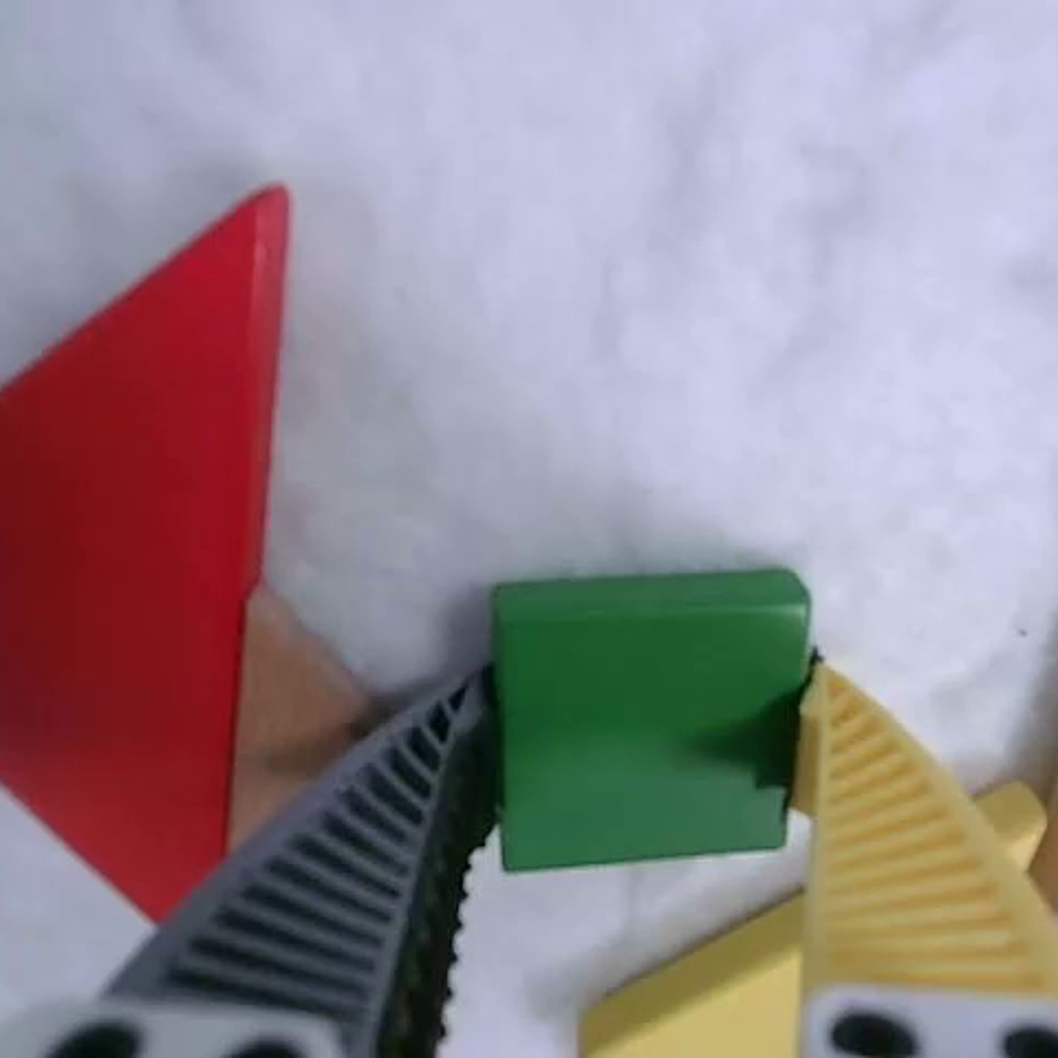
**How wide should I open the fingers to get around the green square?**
3.2 cm

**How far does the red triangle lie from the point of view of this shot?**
10.2 cm

